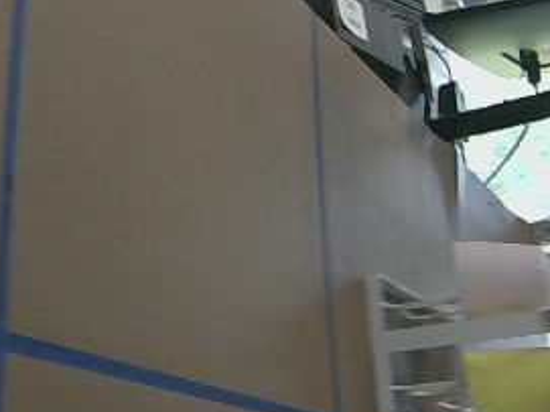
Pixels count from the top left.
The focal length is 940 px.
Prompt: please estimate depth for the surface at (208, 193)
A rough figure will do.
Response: 69 cm

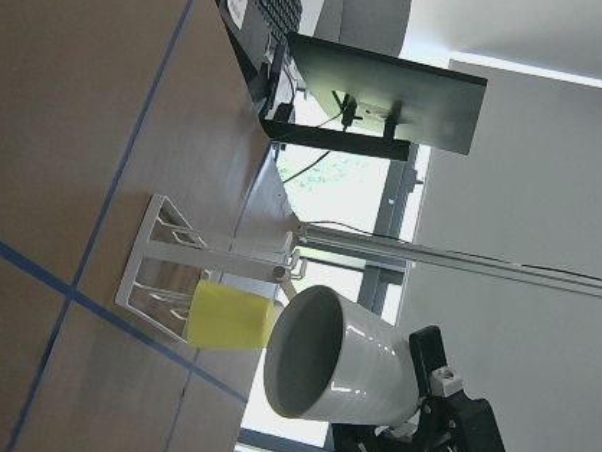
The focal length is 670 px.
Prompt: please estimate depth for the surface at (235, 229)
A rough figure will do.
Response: 108 cm

